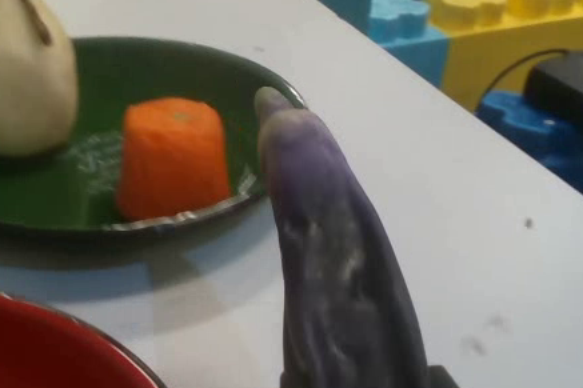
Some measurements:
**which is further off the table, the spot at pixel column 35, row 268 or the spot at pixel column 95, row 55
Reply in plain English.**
Of the spot at pixel column 35, row 268 and the spot at pixel column 95, row 55, the spot at pixel column 95, row 55 is higher.

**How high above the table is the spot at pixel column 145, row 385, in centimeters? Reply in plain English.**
Measured up from the table, the spot at pixel column 145, row 385 is at 3.6 centimeters.

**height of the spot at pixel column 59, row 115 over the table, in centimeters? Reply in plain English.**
Measured up from the table, the spot at pixel column 59, row 115 is at 3.0 centimeters.

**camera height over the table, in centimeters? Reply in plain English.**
The camera is 22.5 centimeters above the table.

